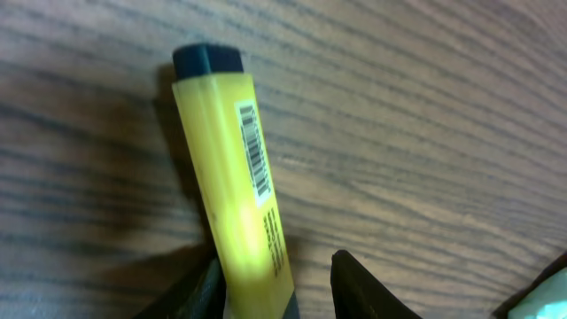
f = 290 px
Input: Pixel x=75, y=26 to pixel x=373, y=148, how far? [m] A rough figure will do.
Output: 0.11
Input: Let me know the depth of pixel x=46, y=13. [m] A rough figure will do.
Output: 0.07
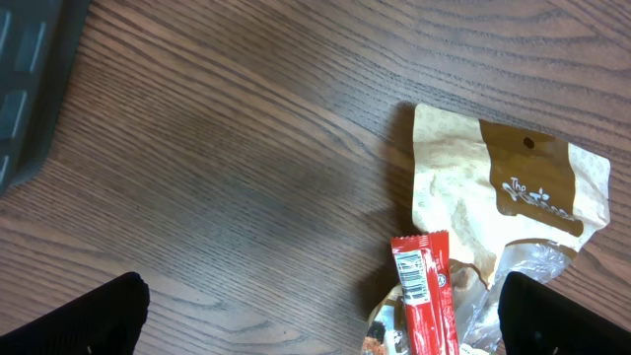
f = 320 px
Input: Pixel x=179, y=78 to pixel x=306, y=310, how far? [m] A rough figure will do.
Output: 0.19
Input: Let me know the depth of pixel x=179, y=78. [m] A rough figure will do.
Output: 0.20
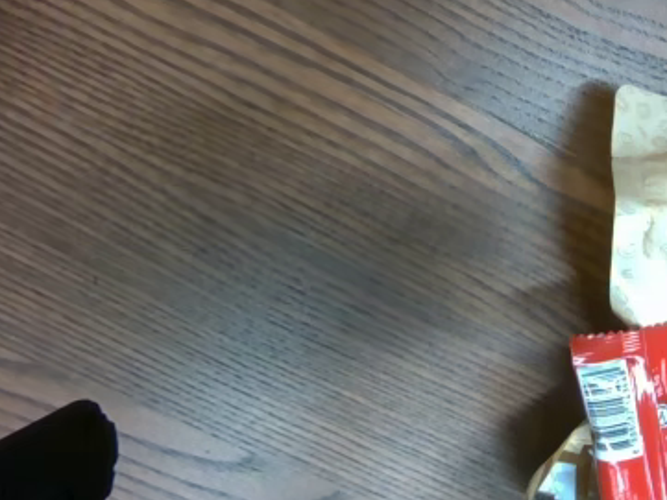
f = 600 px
Input: Pixel x=272, y=303 to pixel x=102, y=102, how far? [m] A rough figure will do.
Output: 0.09
Input: Let me know the depth of pixel x=217, y=30. [m] A rough figure will do.
Output: 0.21
